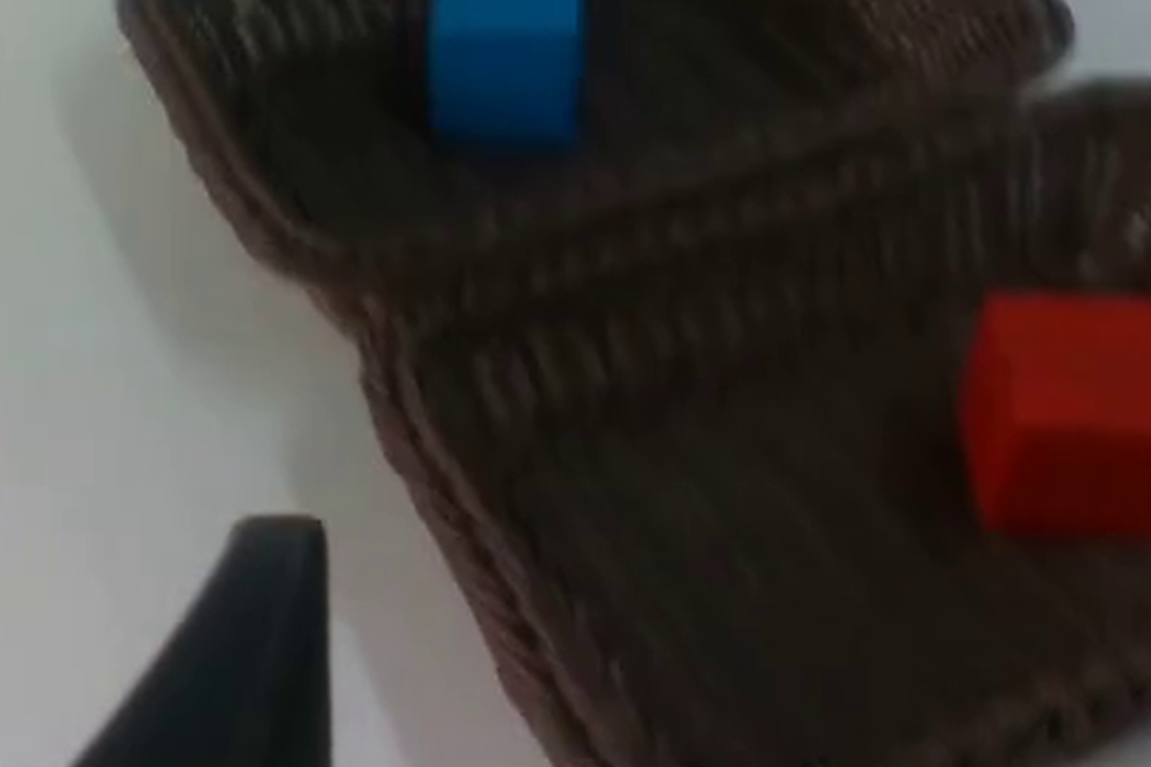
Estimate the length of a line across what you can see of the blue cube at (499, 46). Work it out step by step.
Real size ≈ 5.1 cm
Opposite edges: (430, 46), (584, 46)
Size in pixels = 584 - 430 = 154 px
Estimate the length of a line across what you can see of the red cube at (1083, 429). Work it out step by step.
Real size ≈ 6.6 cm
Opposite edges: (1081, 534), (1087, 295)
Size in pixels = √((1087 - 1081)² + (534 - 295)²) = 239 px
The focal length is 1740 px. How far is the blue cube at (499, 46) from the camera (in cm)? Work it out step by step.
Distance from the camera = focal length · real size / size in pixels = 1740 · 5.1 / 154 = 57.6 cm
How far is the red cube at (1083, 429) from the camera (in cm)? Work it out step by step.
Distance from the camera = focal length · real size / size in pixels = 1740 · 6.6 / 239 = 48.1 cm
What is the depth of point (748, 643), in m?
0.472
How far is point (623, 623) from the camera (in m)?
0.477
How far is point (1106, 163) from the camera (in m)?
0.563
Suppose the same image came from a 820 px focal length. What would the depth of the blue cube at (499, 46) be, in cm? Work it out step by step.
Distance from the camera = focal length · real size / size in pixels = 820 · 5.1 / 154 = 27.2 cm
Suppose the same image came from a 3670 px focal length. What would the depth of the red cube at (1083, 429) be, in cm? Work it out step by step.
Distance from the camera = focal length · real size / size in pixels = 3670 · 6.6 / 239 = 101.3 cm
